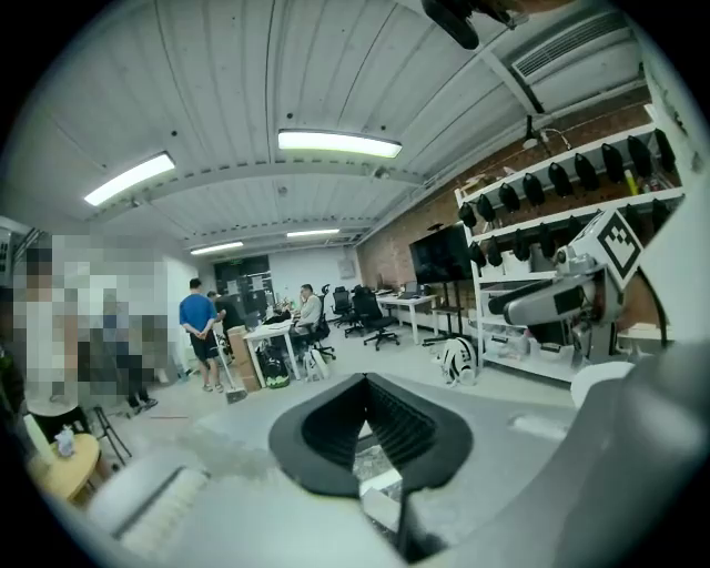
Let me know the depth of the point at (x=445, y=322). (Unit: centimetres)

Depth: 269.6 cm.

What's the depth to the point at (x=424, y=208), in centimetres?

Maybe 272.0 cm.

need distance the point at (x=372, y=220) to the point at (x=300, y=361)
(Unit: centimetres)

Approximately 373.2 cm.

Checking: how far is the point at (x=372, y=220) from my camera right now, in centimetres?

Around 429.0 cm.

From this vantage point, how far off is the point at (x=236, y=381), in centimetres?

I'd estimate 202.3 cm.

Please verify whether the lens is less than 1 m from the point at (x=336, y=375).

no

